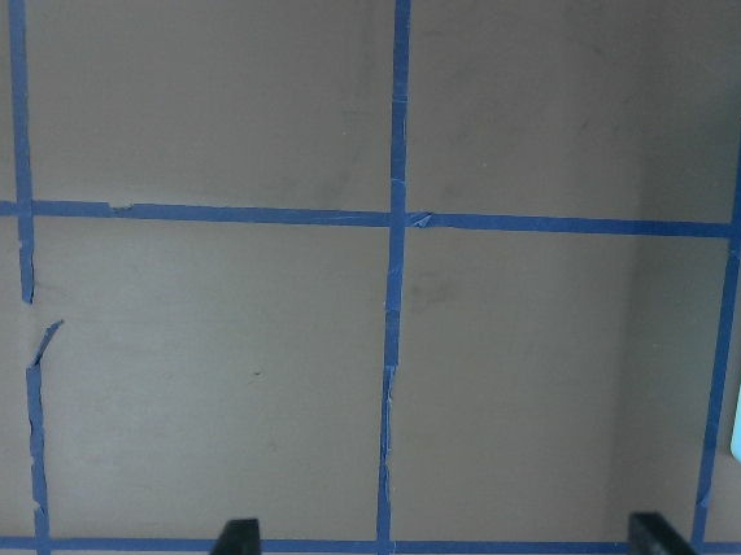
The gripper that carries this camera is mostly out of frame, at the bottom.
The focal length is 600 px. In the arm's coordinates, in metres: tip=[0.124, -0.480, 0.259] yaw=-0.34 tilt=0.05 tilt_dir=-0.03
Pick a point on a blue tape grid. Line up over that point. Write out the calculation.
Blue tape grid: at (22, 208)
Spot straight below the gripper: (396, 357)
Gap right in the picture ≈ -0.244 m
Gap up in the picture ≈ 0.108 m
Picture right, in the arm's axes = (cos(yaw), sin(yaw)) = (cos(-0.34), sin(-0.34)) = (0.943, -0.333)
Picture up, in the arm's axes = (-sin(yaw), cos(yaw)) = (0.333, 0.943)
Move = gap right × picture right + gap up × picture up = -0.244 × (0.943, -0.333) + 0.108 × (0.333, 0.943) = (-0.194, 0.183) m
Target = tip + move = (0.124, -0.480) + (-0.194, 0.183) = (-0.070, -0.297) m
Distance to move = √((-0.194)² + 0.183²) = 0.267 m
Lined up before the move (within 0.02 m)? 0.267 ≥ 0.02, so no
